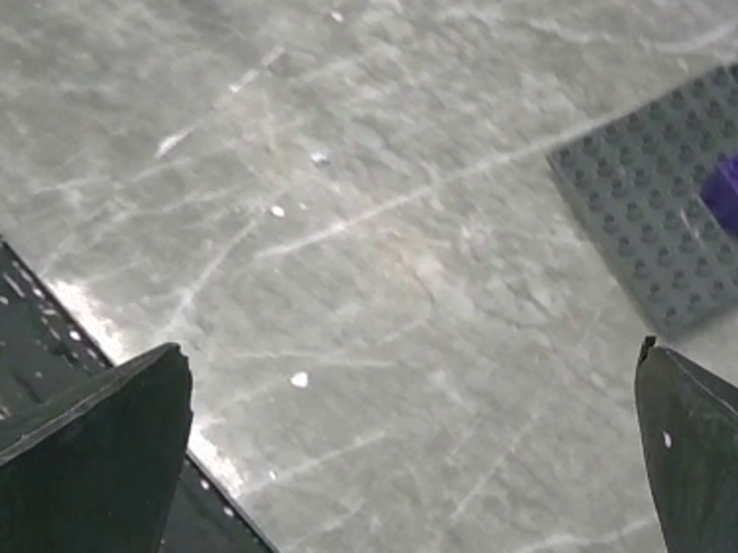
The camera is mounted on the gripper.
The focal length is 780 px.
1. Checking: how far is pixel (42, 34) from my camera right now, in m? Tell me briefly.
Pixel (42, 34) lies at roughly 0.544 meters from the camera.
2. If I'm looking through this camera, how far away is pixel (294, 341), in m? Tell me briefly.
Pixel (294, 341) is at a depth of 0.463 meters.
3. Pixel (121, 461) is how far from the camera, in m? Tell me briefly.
Pixel (121, 461) appears at a camera distance of 0.120 meters.
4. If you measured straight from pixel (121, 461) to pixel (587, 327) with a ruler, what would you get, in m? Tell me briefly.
A string stretched from pixel (121, 461) to pixel (587, 327) would measure 0.364 meters.
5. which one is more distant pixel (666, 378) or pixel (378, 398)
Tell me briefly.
Depth comparison of pixel (666, 378) and pixel (378, 398): the farther is pixel (378, 398).
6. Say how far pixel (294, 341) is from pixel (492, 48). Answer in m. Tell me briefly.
In the real scene, pixel (294, 341) and pixel (492, 48) are separated by 0.229 meters, point to point.
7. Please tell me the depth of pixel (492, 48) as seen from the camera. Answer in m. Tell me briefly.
In this image, the depth of pixel (492, 48) is roughly 0.502 meters.
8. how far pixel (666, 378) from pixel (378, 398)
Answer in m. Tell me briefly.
Measured point to point, pixel (666, 378) and pixel (378, 398) are 0.329 meters apart.
